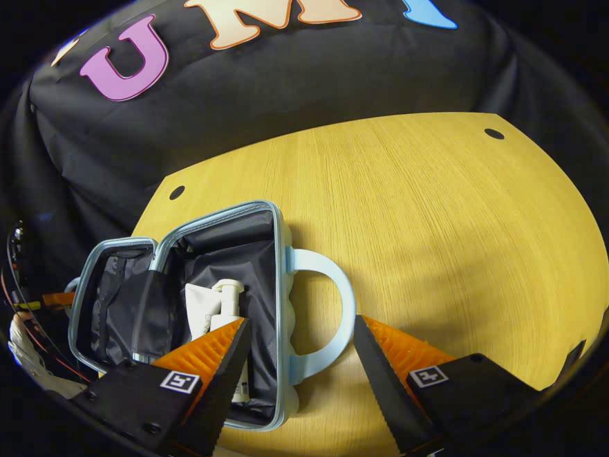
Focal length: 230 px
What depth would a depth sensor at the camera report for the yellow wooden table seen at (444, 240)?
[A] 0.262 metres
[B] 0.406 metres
[A]
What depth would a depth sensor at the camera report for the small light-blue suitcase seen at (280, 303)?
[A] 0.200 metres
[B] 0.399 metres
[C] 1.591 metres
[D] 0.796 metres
[A]
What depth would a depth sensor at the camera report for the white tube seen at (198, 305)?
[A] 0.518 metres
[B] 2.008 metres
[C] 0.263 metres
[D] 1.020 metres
[C]
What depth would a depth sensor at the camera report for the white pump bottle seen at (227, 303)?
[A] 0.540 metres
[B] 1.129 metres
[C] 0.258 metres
[C]
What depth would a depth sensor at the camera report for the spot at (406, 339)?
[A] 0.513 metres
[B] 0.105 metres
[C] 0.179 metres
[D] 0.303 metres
[B]
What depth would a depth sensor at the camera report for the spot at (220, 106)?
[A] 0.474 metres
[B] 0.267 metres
[A]
